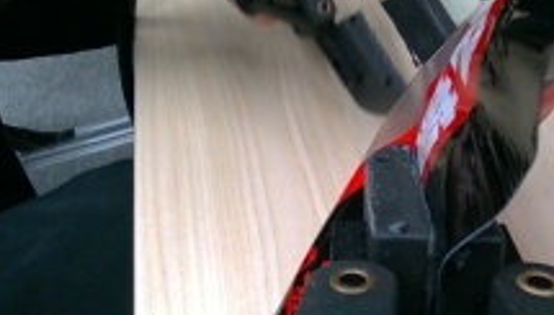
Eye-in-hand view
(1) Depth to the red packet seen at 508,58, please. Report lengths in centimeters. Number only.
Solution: 8.1
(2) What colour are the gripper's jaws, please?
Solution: Black
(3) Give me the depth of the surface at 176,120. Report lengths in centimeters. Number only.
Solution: 30.3
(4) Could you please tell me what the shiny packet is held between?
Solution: The black gripper's jaws
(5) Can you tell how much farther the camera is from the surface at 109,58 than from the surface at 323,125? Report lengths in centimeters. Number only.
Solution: 127.3
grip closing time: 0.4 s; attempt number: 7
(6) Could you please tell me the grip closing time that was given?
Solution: The grip closing time given is 0.4 s.
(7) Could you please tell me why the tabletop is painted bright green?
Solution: It isn't green; it's light wood-coloured.
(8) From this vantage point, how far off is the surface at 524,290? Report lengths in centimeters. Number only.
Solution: 6.5
